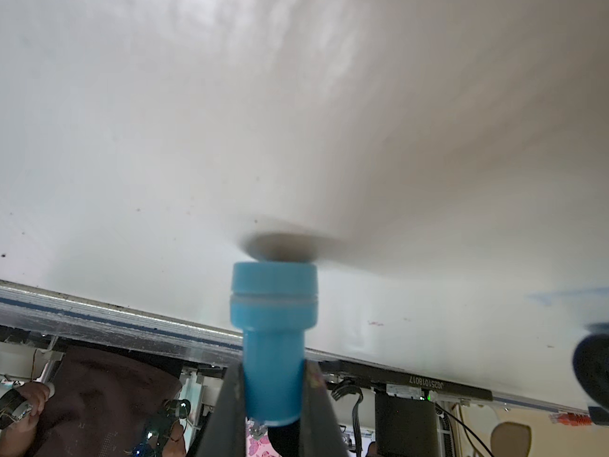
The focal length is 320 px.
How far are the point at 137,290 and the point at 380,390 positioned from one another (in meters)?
0.294

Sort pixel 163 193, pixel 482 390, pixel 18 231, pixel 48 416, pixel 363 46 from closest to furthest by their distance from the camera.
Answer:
pixel 363 46, pixel 163 193, pixel 18 231, pixel 482 390, pixel 48 416

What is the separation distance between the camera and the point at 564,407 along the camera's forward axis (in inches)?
18.36

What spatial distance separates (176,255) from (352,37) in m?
0.087

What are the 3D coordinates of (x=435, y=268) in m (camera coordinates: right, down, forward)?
(0.038, 0.011, 0.098)

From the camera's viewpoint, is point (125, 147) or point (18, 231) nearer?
point (125, 147)

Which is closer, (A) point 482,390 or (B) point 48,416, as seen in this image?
(A) point 482,390

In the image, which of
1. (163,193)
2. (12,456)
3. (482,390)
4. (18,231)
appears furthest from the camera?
(12,456)

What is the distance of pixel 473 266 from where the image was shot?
9.5cm

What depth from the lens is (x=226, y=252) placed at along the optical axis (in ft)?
0.322

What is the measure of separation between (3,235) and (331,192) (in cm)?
10.8

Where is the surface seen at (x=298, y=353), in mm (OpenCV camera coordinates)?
(-2, 33, 94)

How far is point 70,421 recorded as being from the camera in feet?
2.643

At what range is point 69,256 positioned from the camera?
0.372ft

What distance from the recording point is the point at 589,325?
0.138m

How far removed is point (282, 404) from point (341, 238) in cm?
4.6

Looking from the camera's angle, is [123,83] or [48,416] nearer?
[123,83]

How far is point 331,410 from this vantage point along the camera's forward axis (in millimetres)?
80

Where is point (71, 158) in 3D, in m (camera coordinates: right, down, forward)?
(-0.044, -0.012, 0.055)

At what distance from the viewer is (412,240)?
0.083 meters

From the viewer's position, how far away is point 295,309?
0.089 meters

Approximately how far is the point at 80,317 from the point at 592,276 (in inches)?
12.79

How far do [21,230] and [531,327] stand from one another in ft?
0.640
